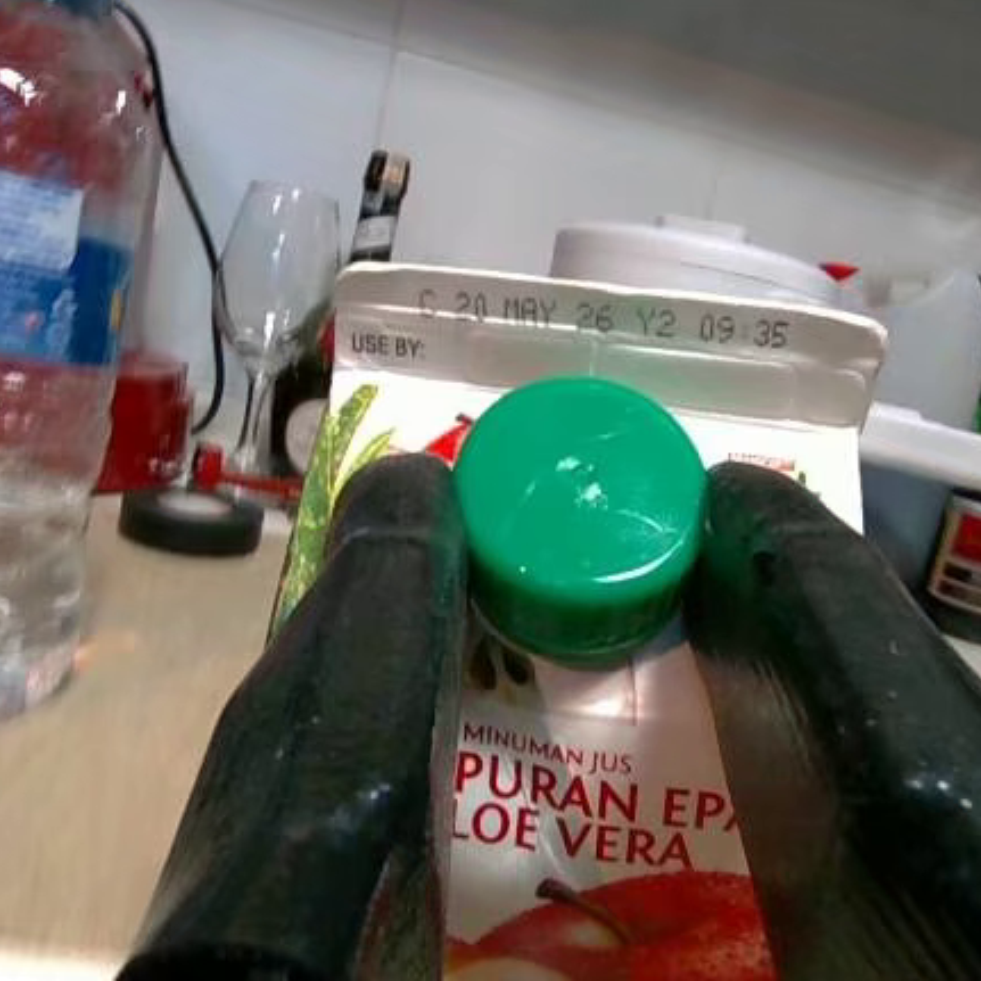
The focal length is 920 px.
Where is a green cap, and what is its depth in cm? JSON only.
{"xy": [581, 479], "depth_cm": 9.5}
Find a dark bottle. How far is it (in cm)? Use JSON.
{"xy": [299, 394], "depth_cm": 59.6}
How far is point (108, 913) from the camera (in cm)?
18.9
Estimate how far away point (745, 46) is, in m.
0.809
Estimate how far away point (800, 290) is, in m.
0.541
